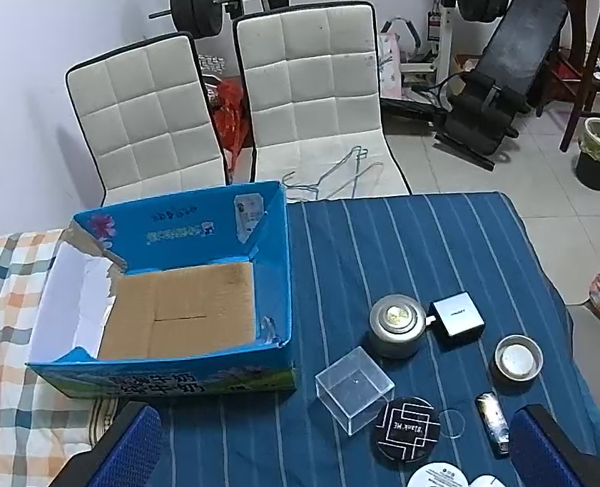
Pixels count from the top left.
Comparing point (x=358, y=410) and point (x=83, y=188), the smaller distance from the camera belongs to point (x=358, y=410).
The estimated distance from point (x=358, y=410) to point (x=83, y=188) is fifty inches.
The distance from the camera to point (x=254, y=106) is forty-six inches.
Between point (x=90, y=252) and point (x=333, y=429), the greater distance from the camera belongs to point (x=90, y=252).
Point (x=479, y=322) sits nineteen inches from the camera.
